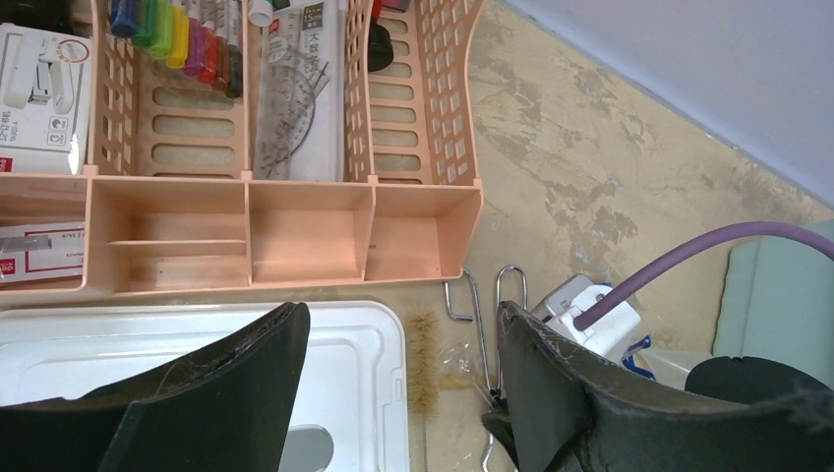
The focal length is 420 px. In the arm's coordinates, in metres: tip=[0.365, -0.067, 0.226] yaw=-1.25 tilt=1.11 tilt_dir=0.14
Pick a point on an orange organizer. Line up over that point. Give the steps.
Orange organizer: at (462, 197)
Where the gripper would land: (322, 331)
Gap right in the picture ≈ 0.092 m
Gap up in the picture ≈ 0.101 m
Picture right, in the arm's axes = (cos(yaw), sin(yaw)) = (cos(-1.25), sin(-1.25)) = (0.315, -0.949)
Picture up, in the arm's axes = (-sin(yaw), cos(yaw)) = (0.949, 0.315)
Move = gap right × picture right + gap up × picture up = 0.092 × (0.315, -0.949) + 0.101 × (0.949, 0.315) = (0.125, -0.055) m
Goal = tip + move = (0.365, -0.067) + (0.125, -0.055) = (0.490, -0.122) m
Distance to move = √(0.125² + (-0.055)²) = 0.137 m
Already lined up (within 0.02 m)? 0.137 ≥ 0.02, so no
